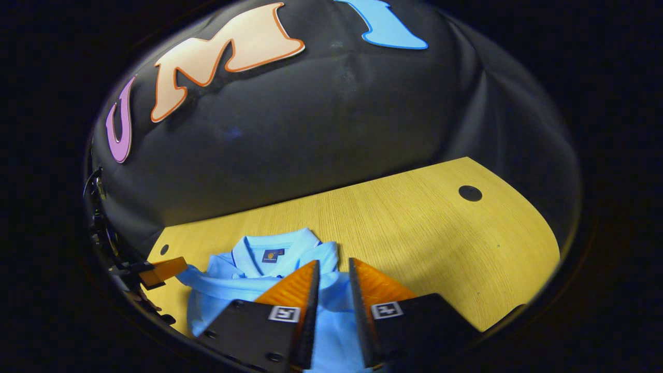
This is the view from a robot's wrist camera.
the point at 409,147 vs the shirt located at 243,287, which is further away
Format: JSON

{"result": "point at 409,147"}

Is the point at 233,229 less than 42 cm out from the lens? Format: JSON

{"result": true}

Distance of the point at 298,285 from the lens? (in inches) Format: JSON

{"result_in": 3.9}

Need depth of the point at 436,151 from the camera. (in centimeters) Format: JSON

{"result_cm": 36.5}

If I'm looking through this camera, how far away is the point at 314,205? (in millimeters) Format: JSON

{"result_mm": 339}

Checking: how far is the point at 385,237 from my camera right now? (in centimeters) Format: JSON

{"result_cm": 23.5}

